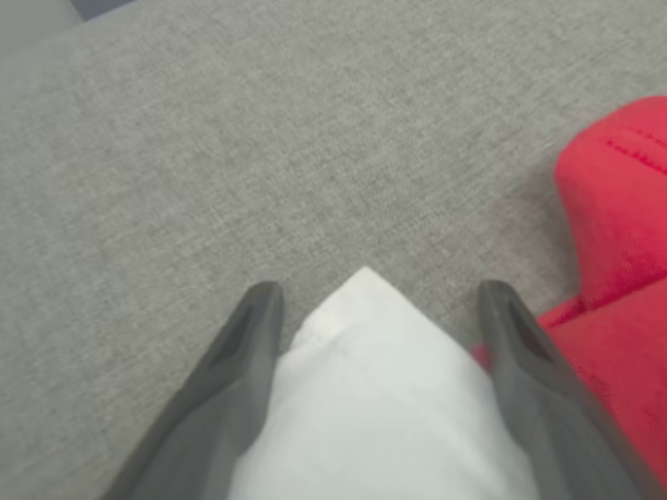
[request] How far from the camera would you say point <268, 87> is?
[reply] 117 mm
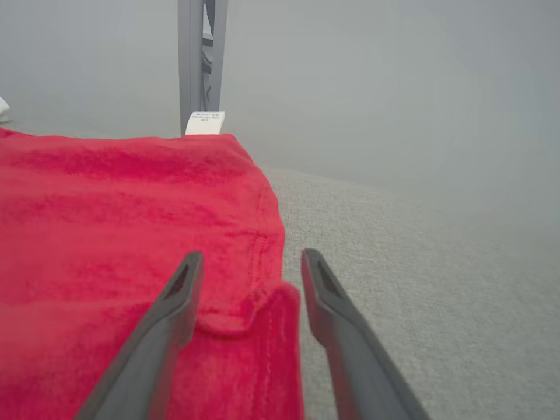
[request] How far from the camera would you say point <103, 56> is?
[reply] 450 mm
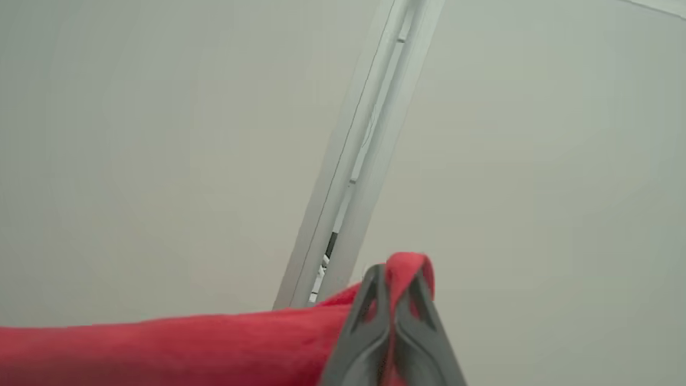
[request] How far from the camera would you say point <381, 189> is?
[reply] 452 mm
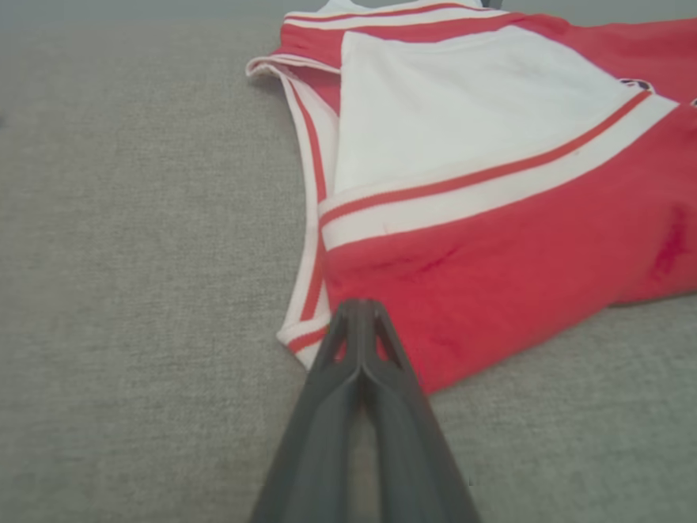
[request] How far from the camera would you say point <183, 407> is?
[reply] 97 mm
